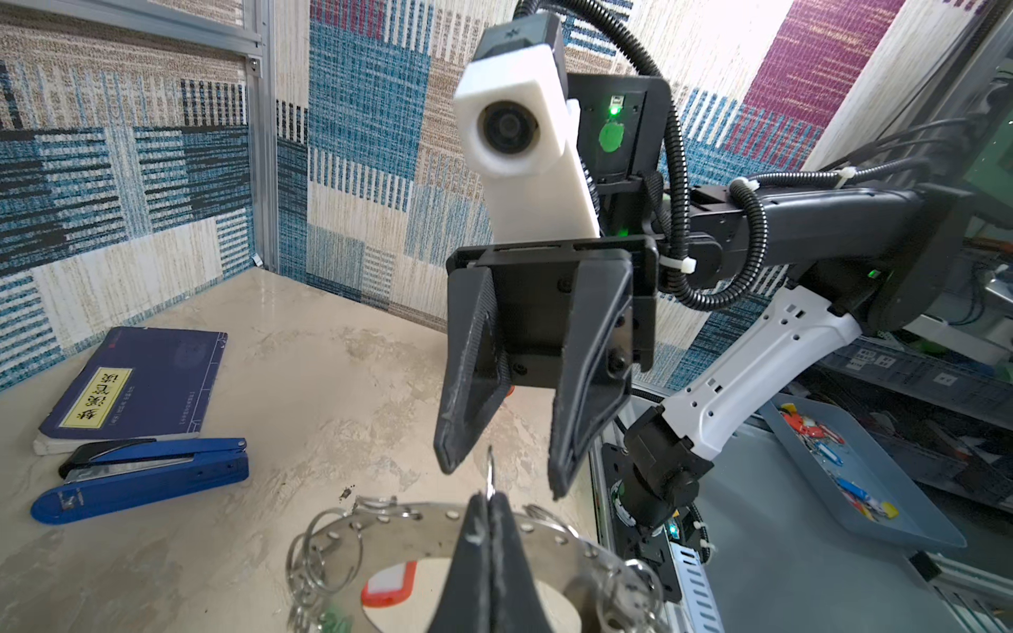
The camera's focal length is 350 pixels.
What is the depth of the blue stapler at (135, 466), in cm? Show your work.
True size ≈ 6.4 cm
Edge pixels: (129, 439), (144, 504)
Size in pixels = √((144 - 129)² + (504 - 439)²) = 67 px
Depth = focal length · true size / size in pixels = 350 · 6.4 / 67 = 33.4 cm
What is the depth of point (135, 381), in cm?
43.9
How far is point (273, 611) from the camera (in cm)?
31.0
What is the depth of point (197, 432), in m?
0.42
